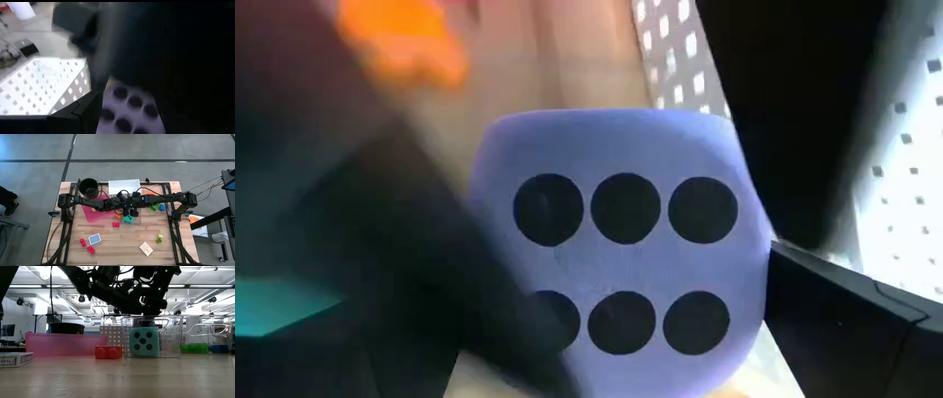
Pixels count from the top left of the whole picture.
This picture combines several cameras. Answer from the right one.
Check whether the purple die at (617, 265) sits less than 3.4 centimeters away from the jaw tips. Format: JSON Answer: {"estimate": true}
